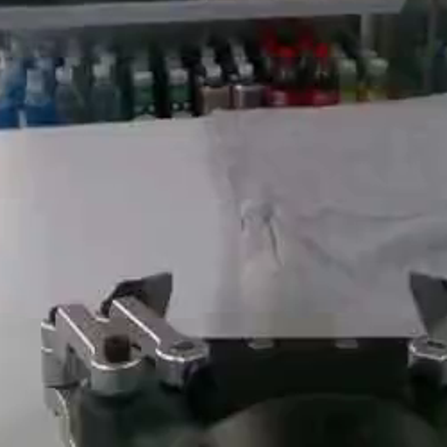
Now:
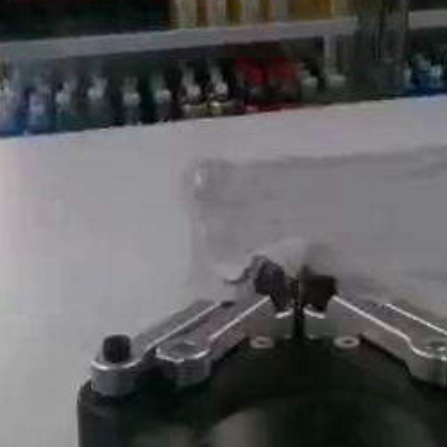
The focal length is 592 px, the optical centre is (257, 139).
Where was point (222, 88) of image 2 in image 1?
[247, 70]
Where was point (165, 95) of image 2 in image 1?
[181, 75]
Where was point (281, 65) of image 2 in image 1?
[314, 45]
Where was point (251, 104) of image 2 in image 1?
[279, 89]
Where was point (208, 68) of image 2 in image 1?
[231, 46]
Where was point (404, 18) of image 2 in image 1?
out of view
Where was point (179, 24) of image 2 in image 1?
out of view
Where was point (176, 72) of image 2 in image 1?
[194, 49]
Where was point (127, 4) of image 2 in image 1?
out of view
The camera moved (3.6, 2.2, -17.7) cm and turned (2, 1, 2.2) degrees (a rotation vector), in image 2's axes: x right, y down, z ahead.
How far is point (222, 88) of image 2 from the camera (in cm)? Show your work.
Same point in image 1: (247, 70)
Lens distortion: small
Corrected for the turn = (247, 70) rotated by (-2, -1, -2.2) degrees = (234, 91)
Shift in x = 234 − 222 = 12 px
Pixels from centre = 234 − 257 = -23 px
Depth = (focal length × move right − pixels from centre × move ahead) ÷ shift = (592 × 3.6 − (-23) × (-17.7)) ÷ 12 = (2131.2 − 407.1) ÷ 12 = 1724.1 ÷ 12 = 143.7 cm
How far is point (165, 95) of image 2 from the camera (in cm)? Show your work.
Same point in image 1: (181, 75)
Lens distortion: small
Corrected for the turn = (181, 75) rotated by (-2, -1, -2.2) degrees = (169, 99)
Shift in x = 169 − 165 = 4 px, too small to triangulate
Estimated depth ≈ 139.4 cm
